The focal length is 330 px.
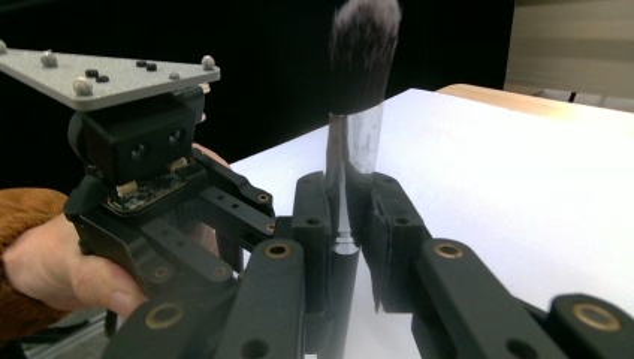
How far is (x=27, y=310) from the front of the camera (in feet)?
0.618

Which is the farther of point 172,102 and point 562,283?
point 562,283

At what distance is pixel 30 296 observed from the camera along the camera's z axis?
0.602 feet

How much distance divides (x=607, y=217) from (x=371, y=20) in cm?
28.4

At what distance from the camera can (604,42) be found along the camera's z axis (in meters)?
1.168

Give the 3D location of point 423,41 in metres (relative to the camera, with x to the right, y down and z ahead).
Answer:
(0.354, -0.452, 1.063)

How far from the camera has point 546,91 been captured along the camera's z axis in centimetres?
165.5

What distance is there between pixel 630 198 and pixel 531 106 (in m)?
0.251

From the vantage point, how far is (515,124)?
1.278ft

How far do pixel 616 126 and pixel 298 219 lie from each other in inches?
18.58

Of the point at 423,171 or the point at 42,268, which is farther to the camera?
the point at 423,171

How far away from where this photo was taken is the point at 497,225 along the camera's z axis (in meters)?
0.266

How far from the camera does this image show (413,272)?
0.247 ft

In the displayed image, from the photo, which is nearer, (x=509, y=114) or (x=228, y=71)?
(x=509, y=114)

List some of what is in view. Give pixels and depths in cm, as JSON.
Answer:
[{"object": "silver ferrule", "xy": [355, 147], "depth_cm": 7.9}, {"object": "bristles", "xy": [364, 51], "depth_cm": 6.9}]

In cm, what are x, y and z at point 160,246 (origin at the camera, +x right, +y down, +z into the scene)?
(-6.4, 2.8, 13.2)

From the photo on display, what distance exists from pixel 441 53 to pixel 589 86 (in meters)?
0.671

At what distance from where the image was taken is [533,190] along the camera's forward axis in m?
0.290
